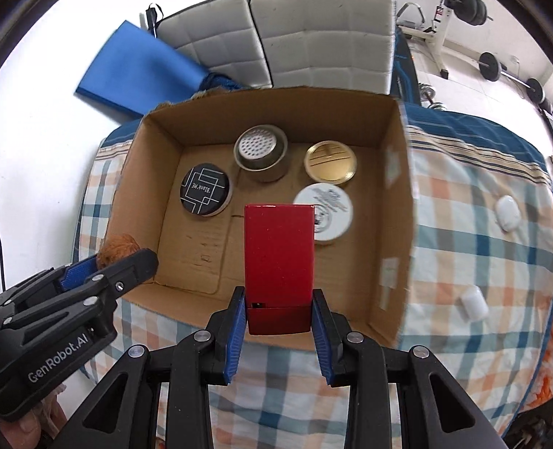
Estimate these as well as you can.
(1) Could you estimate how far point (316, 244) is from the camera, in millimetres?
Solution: About 273 millimetres
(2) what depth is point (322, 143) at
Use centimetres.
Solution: About 26.9 centimetres
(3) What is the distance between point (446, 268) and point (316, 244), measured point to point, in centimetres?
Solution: About 18.5 centimetres
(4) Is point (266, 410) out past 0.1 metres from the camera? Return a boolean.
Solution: True
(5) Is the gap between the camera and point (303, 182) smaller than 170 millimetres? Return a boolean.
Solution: False
